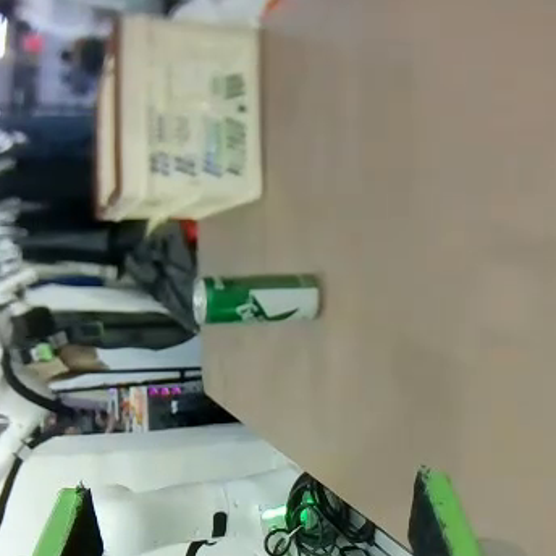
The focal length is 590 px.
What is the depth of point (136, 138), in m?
0.756
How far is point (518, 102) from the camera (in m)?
0.343
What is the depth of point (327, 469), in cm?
64.5
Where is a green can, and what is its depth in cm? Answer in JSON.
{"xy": [244, 298], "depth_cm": 62.7}
